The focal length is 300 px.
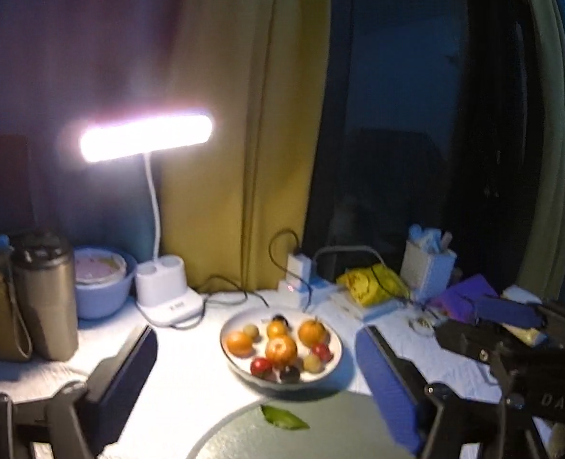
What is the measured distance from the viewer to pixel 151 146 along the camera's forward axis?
30.5 cm

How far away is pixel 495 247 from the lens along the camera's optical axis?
937mm

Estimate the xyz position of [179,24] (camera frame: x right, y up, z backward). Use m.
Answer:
(-0.150, 0.327, -0.357)

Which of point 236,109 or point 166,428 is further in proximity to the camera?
point 236,109

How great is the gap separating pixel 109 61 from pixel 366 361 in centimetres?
52.1

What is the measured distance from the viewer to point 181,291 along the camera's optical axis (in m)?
0.48

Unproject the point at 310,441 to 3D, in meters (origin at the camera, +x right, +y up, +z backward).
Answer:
(0.036, -0.228, -0.258)

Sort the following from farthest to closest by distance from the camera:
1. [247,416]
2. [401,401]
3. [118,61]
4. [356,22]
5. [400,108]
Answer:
[400,108] → [356,22] → [118,61] → [247,416] → [401,401]

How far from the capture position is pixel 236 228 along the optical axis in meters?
0.51

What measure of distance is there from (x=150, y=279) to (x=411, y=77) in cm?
80.2

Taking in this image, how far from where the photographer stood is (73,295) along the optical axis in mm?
293

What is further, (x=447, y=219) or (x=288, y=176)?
(x=447, y=219)

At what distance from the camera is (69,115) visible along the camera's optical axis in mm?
365

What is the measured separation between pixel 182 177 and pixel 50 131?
0.26 m

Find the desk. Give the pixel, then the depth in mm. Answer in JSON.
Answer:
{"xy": [180, 375], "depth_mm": 329}

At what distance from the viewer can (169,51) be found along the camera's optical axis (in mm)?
384

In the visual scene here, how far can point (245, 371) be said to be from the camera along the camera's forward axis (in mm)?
324

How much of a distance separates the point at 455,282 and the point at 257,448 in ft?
1.98
